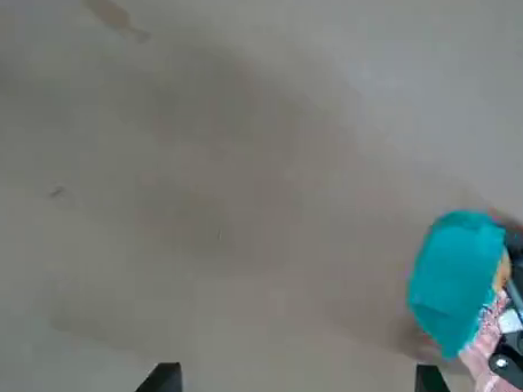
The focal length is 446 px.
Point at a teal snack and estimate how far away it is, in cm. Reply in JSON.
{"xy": [457, 281], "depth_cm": 23.3}
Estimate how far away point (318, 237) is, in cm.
63.1
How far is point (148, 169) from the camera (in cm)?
52.4
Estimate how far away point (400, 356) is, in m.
0.781
